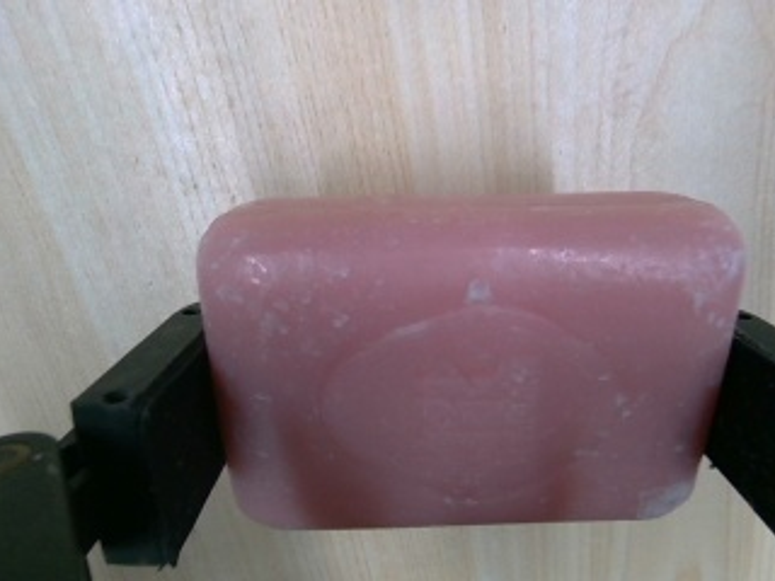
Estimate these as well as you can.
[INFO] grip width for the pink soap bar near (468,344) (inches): 1.8
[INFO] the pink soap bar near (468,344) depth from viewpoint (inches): 2.6
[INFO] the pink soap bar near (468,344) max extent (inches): 2.7
